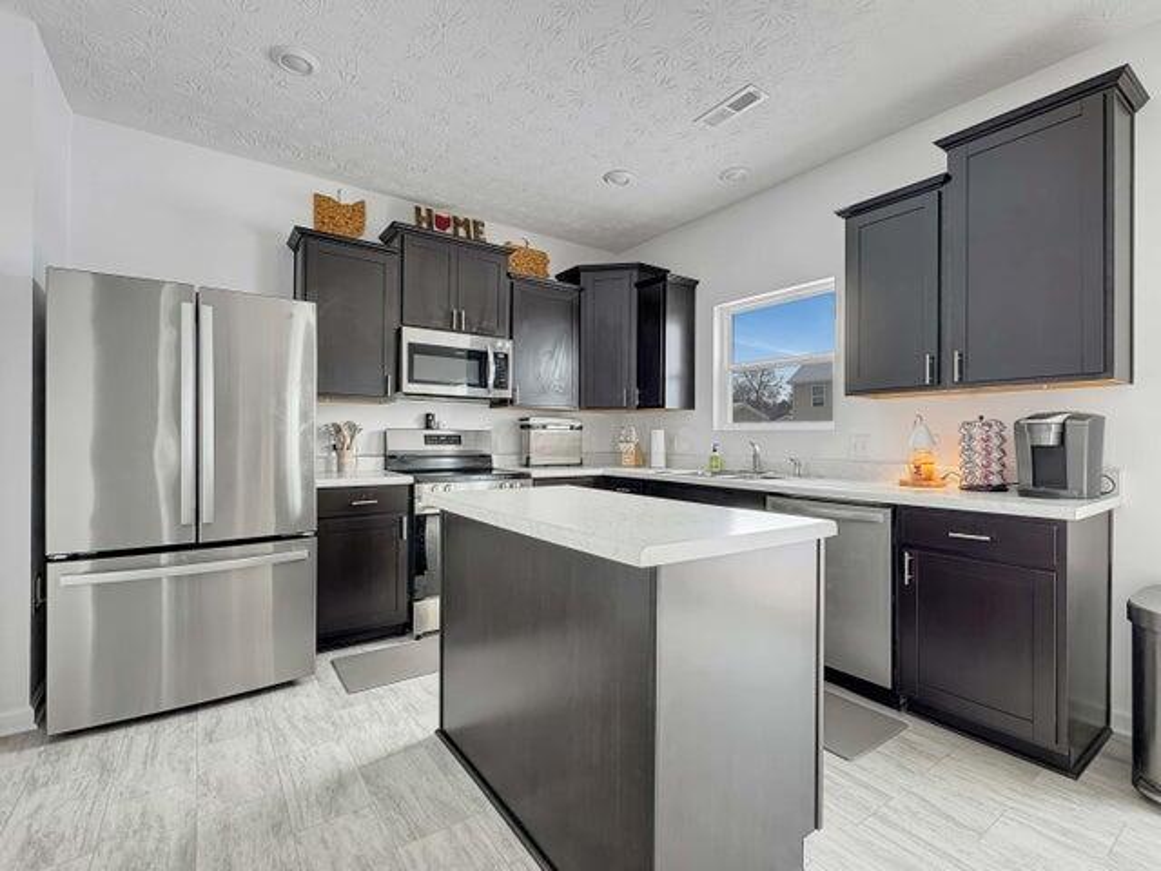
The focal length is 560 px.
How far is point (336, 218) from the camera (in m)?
3.580
